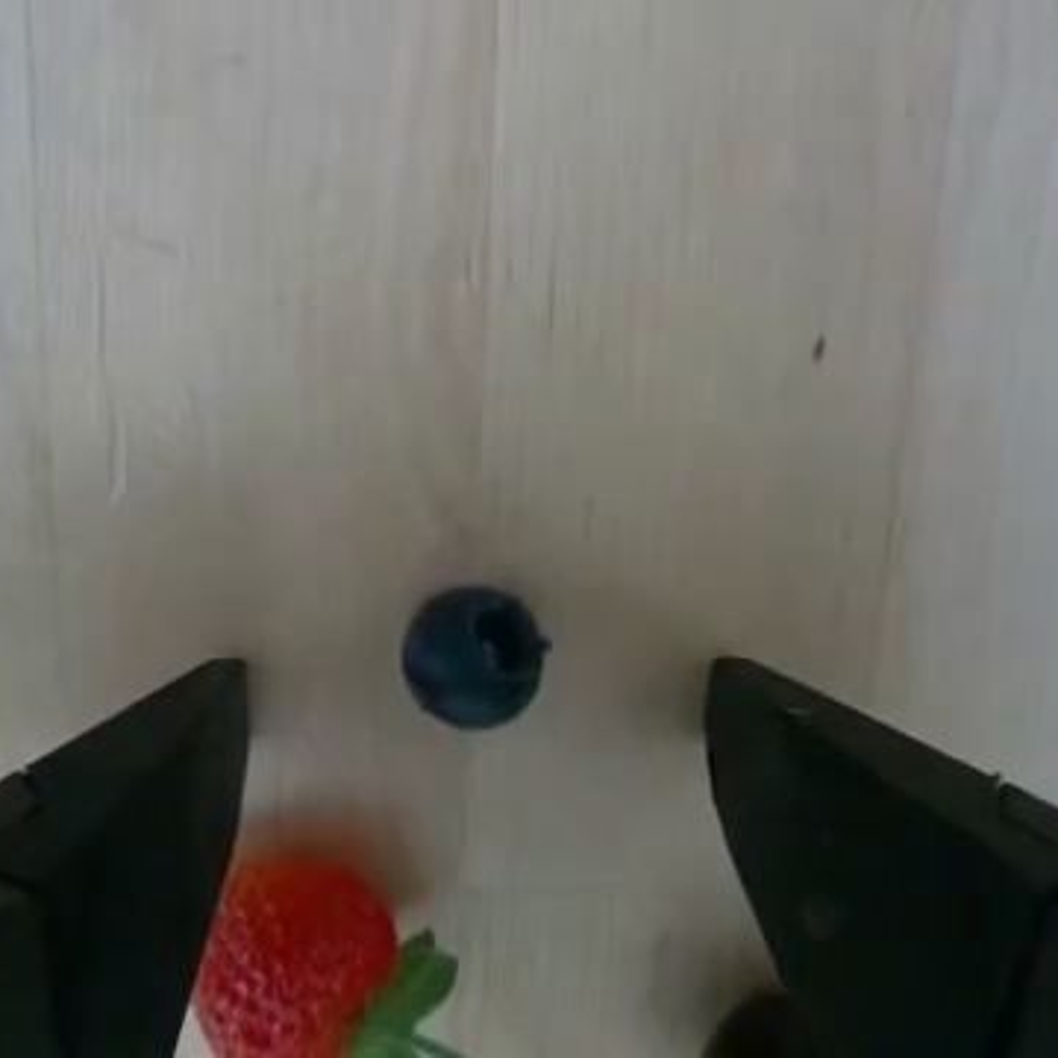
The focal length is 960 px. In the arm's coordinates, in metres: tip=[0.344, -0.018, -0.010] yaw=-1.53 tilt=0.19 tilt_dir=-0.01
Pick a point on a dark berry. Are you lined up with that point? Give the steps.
Dark berry: pixel (474, 653)
Going straight down, the gripper lands at: (484, 704)
Gap right in the picture ≈ -0.003 m
Gap up in the picture ≈ 0.008 m
Picture right, in the arm's axes = (cos(yaw), sin(yaw)) = (cos(-1.53), sin(-1.53)) = (0.041, -0.999)
Picture up, in the arm's axes = (-sin(yaw), cos(yaw)) = (0.999, 0.041)
Move = gap right · picture right + gap up · picture up = -0.003 · (0.041, -0.999) + 0.008 · (0.999, 0.041) = (0.008, 0.003) m
Goal = tip + move = (0.344, -0.018) + (0.008, 0.003) = (0.352, -0.015) m
Distance to move = √(0.008² + 0.003²) = 0.009 m
Lined up (within 0.02 m)? 0.009 < 0.02, so yes
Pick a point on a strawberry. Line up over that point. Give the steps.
Strawberry: pixel (295, 962)
Going straight down, the gripper lands at: (484, 704)
Gap right in the picture ≈ -0.021 m
Gap up in the picture ≈ -0.024 m
Picture right, in the arm's axes = (cos(yaw), sin(yaw)) = (cos(-1.53), sin(-1.53)) = (0.041, -0.999)
Picture up, in the arm's axes = (-sin(yaw), cos(yaw)) = (0.999, 0.041)
Move = gap right · picture right + gap up · picture up = -0.021 · (0.041, -0.999) + (-0.024) · (0.999, 0.041) = (-0.025, 0.020) m
Goal = tip + move = (0.344, -0.018) + (-0.025, 0.020) = (0.319, 0.002) m
Distance to move = √((-0.025)² + 0.020²) = 0.032 m
Lined up before the move (within 0.02 m)? 0.032 ≥ 0.02, so no
